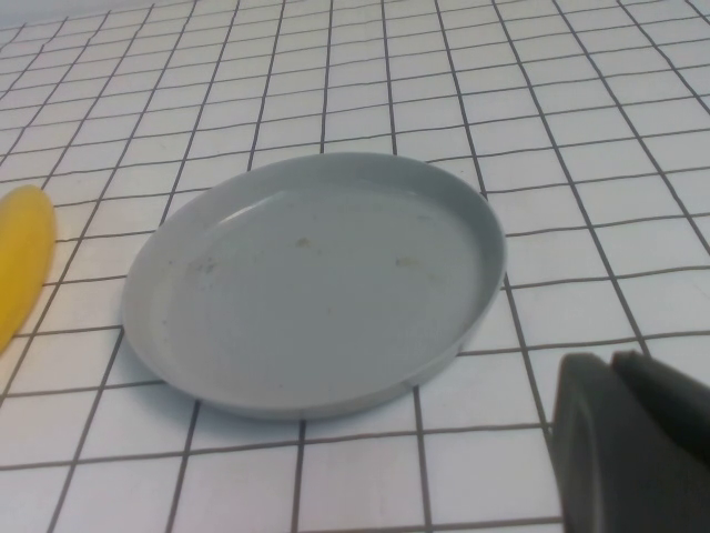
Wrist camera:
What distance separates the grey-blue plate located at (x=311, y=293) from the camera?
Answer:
Estimated at 0.334 metres.
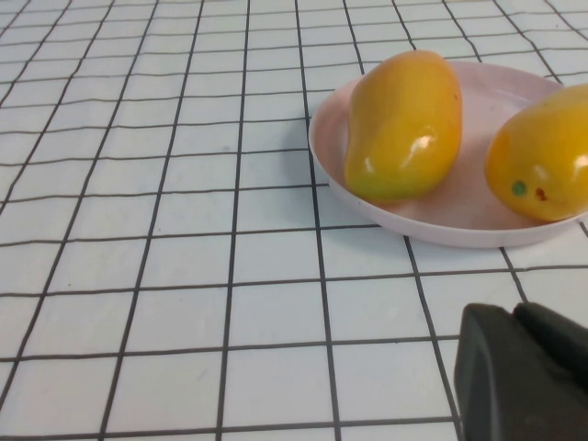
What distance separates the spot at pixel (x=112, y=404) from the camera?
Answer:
Estimated at 0.242 metres.
